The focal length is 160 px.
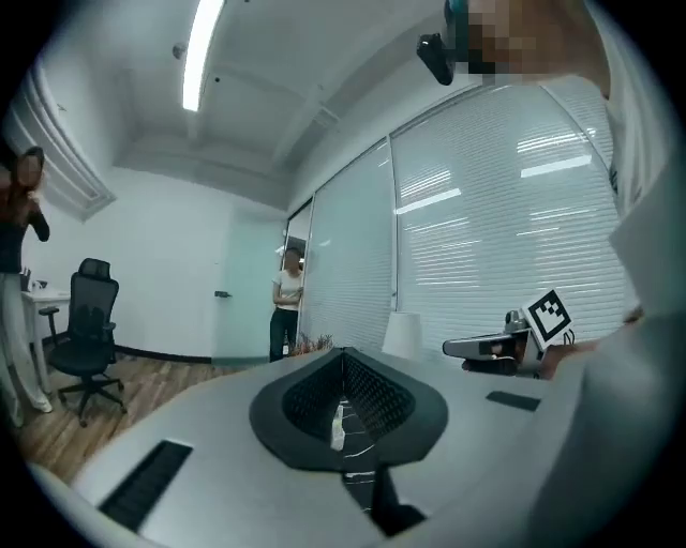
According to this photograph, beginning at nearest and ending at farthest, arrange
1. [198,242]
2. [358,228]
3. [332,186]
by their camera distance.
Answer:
[358,228] → [332,186] → [198,242]

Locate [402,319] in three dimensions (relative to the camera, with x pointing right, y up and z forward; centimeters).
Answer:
(21.1, -17.0, 53.7)

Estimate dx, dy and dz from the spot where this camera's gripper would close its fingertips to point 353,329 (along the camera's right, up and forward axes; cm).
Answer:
(6.3, -33.0, 92.1)

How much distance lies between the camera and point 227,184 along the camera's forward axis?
6.743ft

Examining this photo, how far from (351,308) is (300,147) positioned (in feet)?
9.47

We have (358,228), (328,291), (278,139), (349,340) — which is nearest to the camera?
(349,340)

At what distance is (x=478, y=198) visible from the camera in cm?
56.2

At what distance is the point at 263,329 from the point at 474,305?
8.180 ft

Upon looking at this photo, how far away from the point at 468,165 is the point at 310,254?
4.919ft

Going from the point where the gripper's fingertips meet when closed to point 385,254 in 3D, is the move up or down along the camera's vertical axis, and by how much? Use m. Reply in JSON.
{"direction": "up", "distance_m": 0.153}

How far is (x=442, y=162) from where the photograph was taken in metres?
0.71

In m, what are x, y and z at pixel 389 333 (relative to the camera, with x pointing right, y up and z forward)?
(0.171, -0.226, 0.552)

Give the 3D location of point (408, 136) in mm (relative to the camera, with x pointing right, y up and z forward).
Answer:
(470, 955, 901)

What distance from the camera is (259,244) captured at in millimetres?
2310

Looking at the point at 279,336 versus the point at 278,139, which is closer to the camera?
the point at 279,336

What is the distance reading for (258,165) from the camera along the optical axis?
7.883ft

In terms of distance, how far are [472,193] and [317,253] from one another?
1.30 m

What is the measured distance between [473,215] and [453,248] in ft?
0.57

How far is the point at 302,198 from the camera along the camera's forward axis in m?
2.18

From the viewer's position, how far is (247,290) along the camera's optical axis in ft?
6.99

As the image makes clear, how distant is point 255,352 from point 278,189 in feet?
8.89

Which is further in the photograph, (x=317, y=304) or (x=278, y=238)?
(x=278, y=238)

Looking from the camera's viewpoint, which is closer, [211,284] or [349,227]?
[349,227]

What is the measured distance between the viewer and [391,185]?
0.95 meters

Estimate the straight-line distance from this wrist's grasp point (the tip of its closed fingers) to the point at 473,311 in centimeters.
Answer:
67.8

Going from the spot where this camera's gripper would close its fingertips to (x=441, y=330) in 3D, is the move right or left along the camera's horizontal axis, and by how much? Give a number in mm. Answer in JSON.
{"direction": "right", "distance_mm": 423}

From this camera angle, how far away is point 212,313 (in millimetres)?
1812
